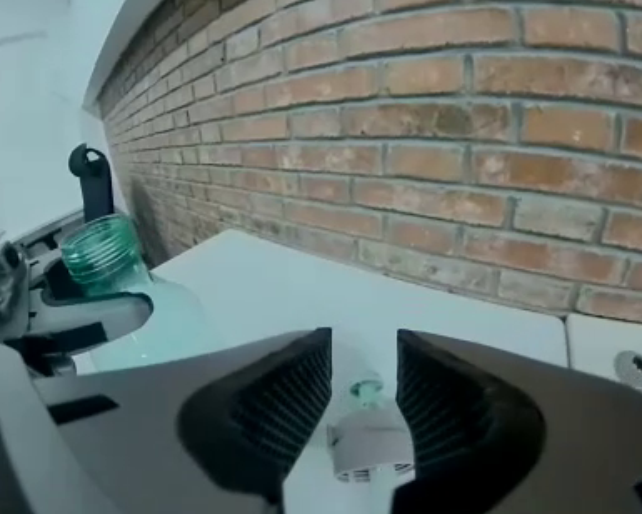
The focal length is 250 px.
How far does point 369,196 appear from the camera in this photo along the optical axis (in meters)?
0.393

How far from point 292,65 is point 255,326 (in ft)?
1.425

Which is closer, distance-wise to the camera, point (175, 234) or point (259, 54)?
point (259, 54)

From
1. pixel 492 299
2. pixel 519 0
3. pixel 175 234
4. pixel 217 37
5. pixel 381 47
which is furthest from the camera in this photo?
pixel 175 234

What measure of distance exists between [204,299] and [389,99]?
47.4 centimetres

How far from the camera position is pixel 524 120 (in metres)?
0.203

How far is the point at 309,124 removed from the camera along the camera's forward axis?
0.393 meters

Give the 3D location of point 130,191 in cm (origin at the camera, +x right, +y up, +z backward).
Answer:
(-130.7, 39.1, -151.7)

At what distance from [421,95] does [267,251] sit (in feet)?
1.524

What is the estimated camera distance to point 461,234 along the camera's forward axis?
32.8cm

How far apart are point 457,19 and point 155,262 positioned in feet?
7.408

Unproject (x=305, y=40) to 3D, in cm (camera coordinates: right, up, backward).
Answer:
(-3.7, 33.8, -31.5)

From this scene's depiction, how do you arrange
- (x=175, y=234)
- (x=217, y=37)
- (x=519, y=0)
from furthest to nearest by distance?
(x=175, y=234)
(x=217, y=37)
(x=519, y=0)

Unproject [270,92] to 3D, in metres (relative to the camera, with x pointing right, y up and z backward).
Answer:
(-0.103, 0.299, -0.408)

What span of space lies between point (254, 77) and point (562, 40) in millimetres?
502

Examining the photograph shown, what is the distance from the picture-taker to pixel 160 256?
1.647 metres

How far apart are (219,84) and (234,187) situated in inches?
10.07

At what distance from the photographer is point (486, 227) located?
299 mm

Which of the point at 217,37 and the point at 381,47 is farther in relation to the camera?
the point at 217,37

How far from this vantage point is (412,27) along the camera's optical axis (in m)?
0.219

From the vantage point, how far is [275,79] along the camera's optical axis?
388mm

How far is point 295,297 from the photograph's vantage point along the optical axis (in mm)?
455

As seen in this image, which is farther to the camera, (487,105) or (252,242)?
(252,242)
